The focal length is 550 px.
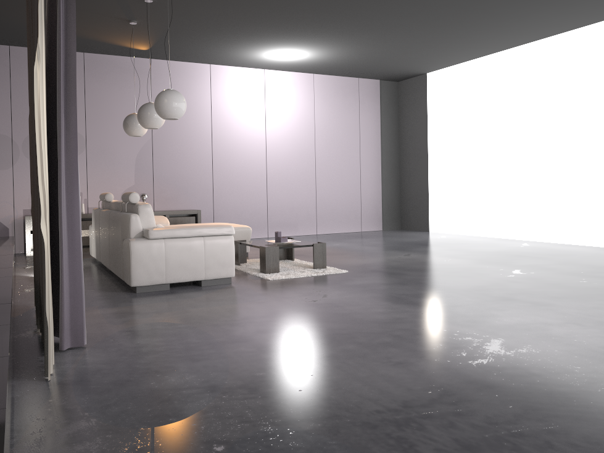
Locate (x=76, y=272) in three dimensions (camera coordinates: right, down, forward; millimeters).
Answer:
(-1221, 248, 2979)

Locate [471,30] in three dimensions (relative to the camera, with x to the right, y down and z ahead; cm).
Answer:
(234, -271, 743)

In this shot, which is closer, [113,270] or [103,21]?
[113,270]

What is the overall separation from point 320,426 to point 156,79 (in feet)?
25.5

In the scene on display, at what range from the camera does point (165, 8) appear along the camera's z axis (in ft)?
20.6

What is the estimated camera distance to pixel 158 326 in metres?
3.50

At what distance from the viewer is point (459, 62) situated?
30.5 feet

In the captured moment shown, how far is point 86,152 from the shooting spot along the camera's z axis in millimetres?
8300

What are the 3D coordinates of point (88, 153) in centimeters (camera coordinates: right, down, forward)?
(-327, -111, 831)

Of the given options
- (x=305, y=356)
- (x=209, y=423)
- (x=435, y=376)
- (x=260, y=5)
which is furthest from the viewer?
(x=260, y=5)

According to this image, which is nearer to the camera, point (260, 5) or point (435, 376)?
point (435, 376)

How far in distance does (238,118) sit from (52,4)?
20.1 feet

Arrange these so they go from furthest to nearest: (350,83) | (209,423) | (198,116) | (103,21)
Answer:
(350,83)
(198,116)
(103,21)
(209,423)

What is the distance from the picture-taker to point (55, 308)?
3252 mm

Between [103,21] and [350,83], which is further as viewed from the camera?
[350,83]

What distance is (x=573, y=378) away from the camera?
2423 mm

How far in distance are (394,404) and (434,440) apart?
317 millimetres

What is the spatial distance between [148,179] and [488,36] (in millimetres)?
5613

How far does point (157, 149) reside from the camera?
879 cm

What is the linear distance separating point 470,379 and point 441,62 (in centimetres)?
787

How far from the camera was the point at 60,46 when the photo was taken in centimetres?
285

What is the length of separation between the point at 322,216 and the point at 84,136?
4.39 m

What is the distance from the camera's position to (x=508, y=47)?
27.5 feet
